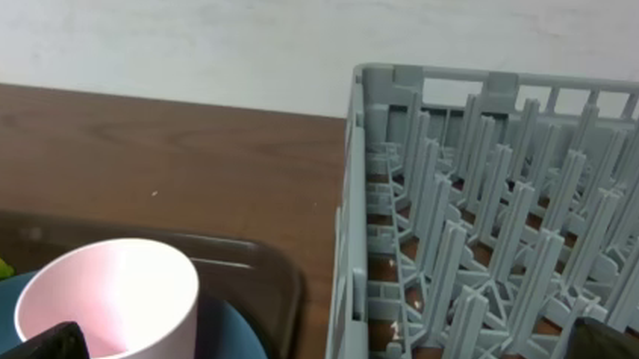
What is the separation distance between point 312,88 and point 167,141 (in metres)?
0.183

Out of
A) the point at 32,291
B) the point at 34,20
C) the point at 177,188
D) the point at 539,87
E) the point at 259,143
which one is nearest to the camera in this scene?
the point at 32,291

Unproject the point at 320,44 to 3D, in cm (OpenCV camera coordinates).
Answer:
(0.1, -15.6, 57.2)

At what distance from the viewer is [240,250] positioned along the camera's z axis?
1.206 ft

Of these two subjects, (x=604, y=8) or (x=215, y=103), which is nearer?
(x=604, y=8)

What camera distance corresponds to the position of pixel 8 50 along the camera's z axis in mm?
634

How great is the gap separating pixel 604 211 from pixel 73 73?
618 millimetres

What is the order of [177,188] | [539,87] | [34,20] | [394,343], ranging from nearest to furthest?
[394,343] → [177,188] → [539,87] → [34,20]

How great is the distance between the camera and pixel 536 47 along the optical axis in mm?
538

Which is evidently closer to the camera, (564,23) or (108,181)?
(108,181)

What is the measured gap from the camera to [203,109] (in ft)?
2.018

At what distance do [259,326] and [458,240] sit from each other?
13.7cm

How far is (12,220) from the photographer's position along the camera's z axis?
0.387 metres

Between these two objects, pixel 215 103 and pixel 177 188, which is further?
pixel 215 103

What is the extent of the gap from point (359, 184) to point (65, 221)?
0.252 m

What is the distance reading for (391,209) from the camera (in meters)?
0.414

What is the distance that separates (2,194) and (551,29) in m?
0.568

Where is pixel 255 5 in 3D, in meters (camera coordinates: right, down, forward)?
(-0.073, -0.199, 0.561)

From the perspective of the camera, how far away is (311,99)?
60.5 cm

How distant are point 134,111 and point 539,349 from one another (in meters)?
0.507

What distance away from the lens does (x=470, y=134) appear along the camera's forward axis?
0.486 m

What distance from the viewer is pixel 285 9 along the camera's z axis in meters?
0.559

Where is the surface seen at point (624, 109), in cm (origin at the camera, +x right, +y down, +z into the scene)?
(30.5, -6.9, 48.9)
